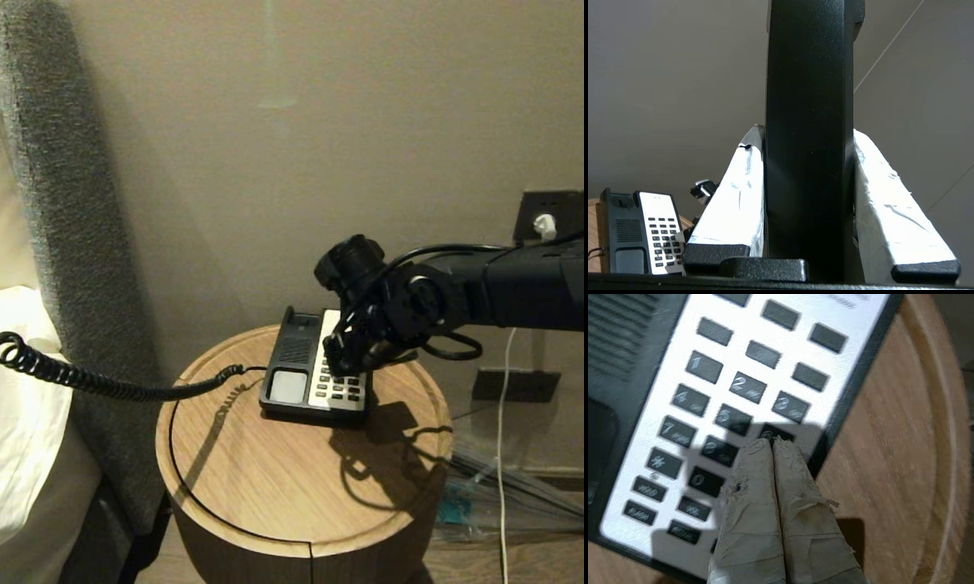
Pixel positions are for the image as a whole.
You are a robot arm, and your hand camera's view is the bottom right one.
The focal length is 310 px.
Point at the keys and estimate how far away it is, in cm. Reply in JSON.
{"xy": [724, 417], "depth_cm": 13.4}
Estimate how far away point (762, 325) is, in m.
0.128
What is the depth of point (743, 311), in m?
0.127
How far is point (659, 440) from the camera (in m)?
0.137
